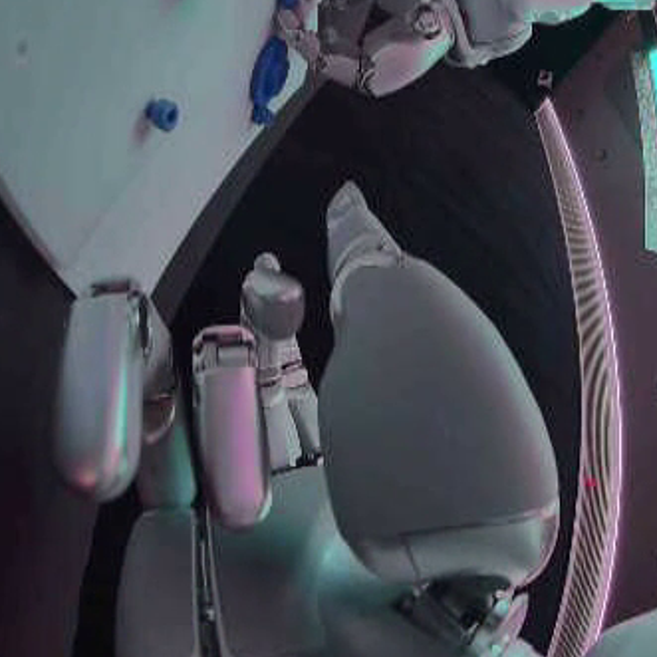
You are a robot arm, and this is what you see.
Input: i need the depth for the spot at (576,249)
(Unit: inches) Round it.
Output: It's about 46 inches away.
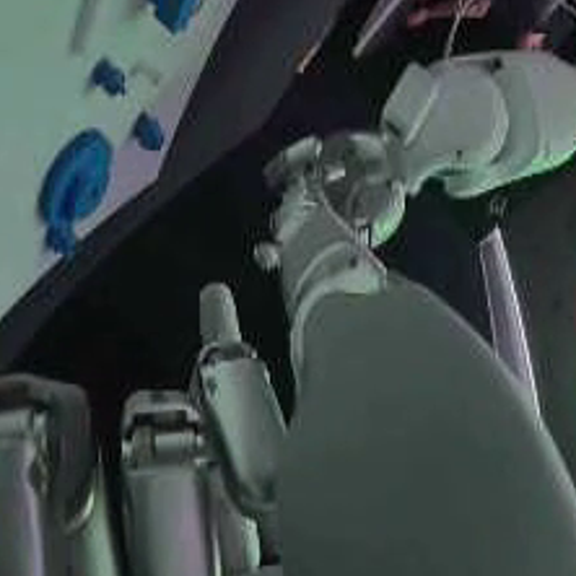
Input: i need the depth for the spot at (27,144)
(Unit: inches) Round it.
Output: It's about 6 inches away.
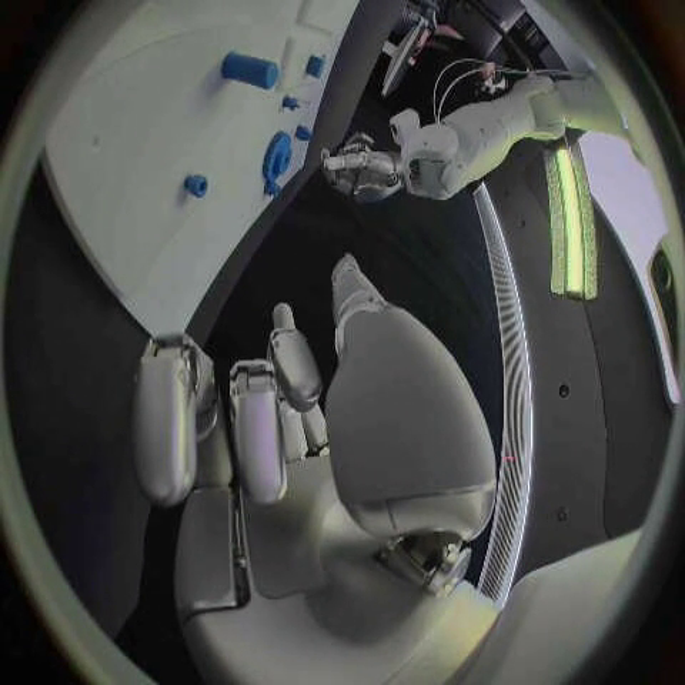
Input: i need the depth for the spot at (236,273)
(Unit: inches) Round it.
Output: It's about 13 inches away.
